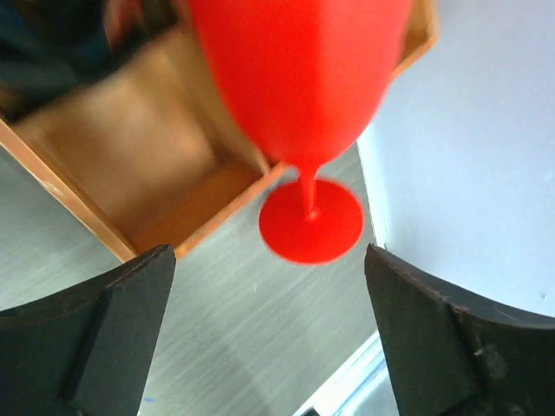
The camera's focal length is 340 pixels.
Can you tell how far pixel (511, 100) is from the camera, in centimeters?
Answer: Maybe 24.7 centimeters.
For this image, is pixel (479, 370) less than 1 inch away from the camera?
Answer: no
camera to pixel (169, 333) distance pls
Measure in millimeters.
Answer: Pixel (169, 333) sits about 245 millimeters away.
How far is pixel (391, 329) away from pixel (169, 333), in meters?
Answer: Around 0.178 meters.
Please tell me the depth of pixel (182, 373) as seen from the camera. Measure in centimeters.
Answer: Looks like 26.3 centimeters.
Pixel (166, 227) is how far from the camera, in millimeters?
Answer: It's 204 millimeters away.
